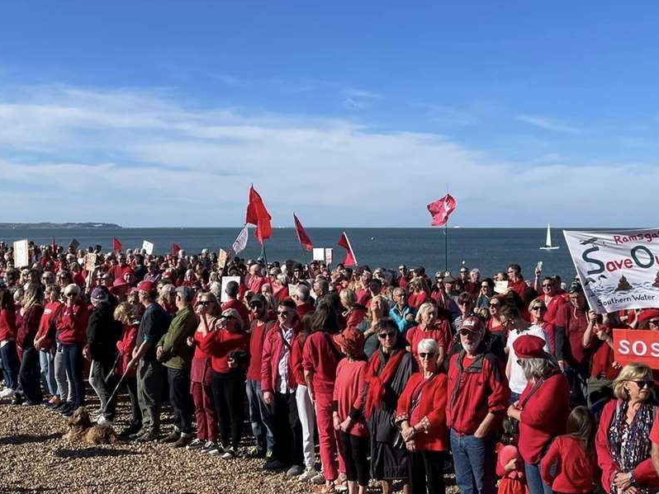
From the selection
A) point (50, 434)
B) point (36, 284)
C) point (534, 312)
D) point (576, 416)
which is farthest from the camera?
point (36, 284)

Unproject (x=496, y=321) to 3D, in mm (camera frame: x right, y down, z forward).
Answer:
(2236, 998, 9581)

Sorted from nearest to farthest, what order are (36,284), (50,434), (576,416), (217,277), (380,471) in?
1. (576,416)
2. (380,471)
3. (50,434)
4. (36,284)
5. (217,277)

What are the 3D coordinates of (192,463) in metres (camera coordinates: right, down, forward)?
(-1.69, 2.69, 9.01)

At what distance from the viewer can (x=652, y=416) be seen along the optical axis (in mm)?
5226

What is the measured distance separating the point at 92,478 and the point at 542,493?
5290mm

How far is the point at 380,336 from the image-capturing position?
23.5 ft

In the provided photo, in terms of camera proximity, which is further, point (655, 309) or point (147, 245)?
point (147, 245)

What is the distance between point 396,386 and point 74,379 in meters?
6.28

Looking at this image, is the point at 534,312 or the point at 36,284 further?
the point at 36,284

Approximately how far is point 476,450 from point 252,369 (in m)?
3.53

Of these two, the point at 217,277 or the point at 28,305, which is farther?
the point at 217,277

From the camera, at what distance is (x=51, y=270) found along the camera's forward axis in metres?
19.4

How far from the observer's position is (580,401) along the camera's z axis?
311 inches

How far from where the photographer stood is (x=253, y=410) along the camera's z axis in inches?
364

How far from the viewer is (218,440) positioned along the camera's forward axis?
9.49 metres

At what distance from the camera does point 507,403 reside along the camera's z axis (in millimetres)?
6185

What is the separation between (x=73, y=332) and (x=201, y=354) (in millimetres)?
2855

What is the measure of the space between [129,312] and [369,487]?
4.72 meters

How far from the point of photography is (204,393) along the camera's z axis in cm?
947

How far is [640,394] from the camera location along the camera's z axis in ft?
17.0

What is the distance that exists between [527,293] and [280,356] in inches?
262

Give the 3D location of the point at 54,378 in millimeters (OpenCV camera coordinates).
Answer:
(-4526, 2166, 11997)
